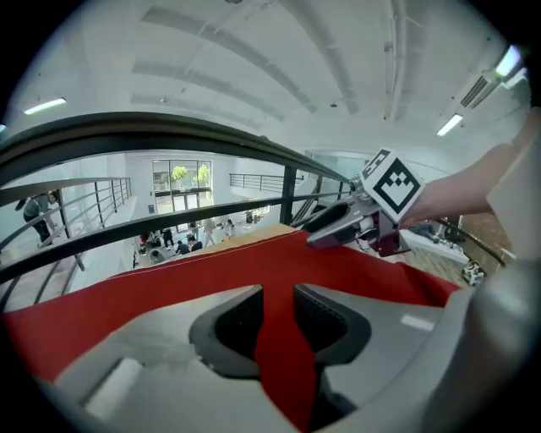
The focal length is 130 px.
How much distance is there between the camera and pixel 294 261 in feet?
0.653

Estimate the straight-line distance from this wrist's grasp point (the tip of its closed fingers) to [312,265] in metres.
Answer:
0.101

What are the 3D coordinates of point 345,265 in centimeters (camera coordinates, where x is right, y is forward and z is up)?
(12.1, 19.7, -7.6)

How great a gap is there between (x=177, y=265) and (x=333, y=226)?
9.74 inches

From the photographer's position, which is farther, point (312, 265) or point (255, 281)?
point (312, 265)

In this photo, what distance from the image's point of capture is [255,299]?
0.085 metres

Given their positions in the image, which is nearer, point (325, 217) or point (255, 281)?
point (255, 281)

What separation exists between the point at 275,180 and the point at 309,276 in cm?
608.7

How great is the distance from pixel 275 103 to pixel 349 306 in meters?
5.461

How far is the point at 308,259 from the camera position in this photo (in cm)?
20.8

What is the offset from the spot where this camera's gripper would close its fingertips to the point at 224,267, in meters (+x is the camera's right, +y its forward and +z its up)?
(-0.081, 0.063, -0.014)

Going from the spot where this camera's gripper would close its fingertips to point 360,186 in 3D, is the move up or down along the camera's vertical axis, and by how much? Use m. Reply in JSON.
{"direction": "up", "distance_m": 0.110}

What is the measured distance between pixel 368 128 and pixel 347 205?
4.979 meters

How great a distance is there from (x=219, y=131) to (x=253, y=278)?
0.331 m

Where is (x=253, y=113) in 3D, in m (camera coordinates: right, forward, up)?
(-0.845, 4.083, 4.206)

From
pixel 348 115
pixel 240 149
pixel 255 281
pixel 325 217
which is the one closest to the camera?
pixel 255 281

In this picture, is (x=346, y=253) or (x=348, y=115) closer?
(x=346, y=253)

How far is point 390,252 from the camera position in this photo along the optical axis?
172mm

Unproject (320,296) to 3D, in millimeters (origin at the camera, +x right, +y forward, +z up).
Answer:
(30, 75, -49)

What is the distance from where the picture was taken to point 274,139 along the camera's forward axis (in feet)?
17.128

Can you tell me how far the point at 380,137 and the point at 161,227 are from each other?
5177 millimetres

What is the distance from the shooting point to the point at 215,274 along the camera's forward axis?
15.8cm

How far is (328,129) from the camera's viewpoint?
3.808m

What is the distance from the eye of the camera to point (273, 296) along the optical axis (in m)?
0.128

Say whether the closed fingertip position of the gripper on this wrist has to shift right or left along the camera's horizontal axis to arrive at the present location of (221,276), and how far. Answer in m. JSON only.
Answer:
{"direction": "left", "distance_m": 0.079}

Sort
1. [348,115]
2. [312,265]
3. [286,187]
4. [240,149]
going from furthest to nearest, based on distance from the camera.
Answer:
[348,115]
[286,187]
[240,149]
[312,265]

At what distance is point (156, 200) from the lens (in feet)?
16.162
